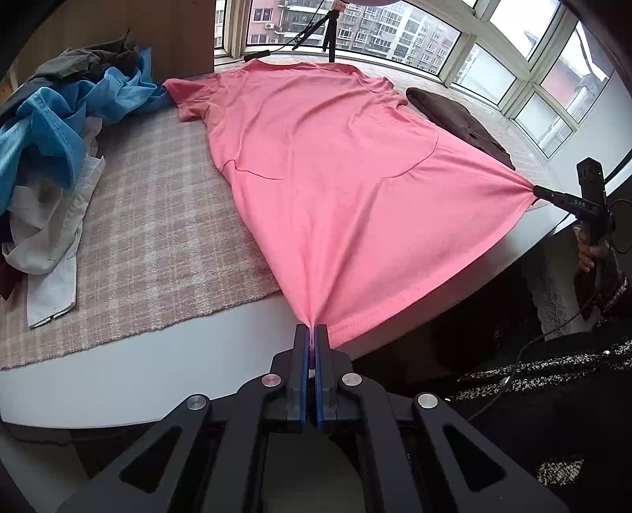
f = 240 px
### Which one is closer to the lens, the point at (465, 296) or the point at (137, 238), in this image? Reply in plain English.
Of the point at (465, 296) and the point at (137, 238), the lower depth value goes to the point at (137, 238).

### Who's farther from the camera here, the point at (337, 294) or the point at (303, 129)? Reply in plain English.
For the point at (337, 294) versus the point at (303, 129), the deeper object is the point at (303, 129).

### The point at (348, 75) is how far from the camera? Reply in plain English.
The range from the camera to the point at (348, 75) is 18.6 inches.

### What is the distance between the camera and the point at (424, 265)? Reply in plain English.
The distance between the lens and the point at (424, 265) is 7.7 inches.

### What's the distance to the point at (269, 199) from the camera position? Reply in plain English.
The distance from the camera to the point at (269, 199) is 9.3 inches.

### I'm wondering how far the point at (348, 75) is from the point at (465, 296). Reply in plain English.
Straight-line distance, the point at (465, 296) to the point at (348, 75): 22.7 inches.

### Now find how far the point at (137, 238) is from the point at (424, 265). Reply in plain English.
The direct distance between the point at (424, 265) and the point at (137, 238) works out to 11.2 inches.

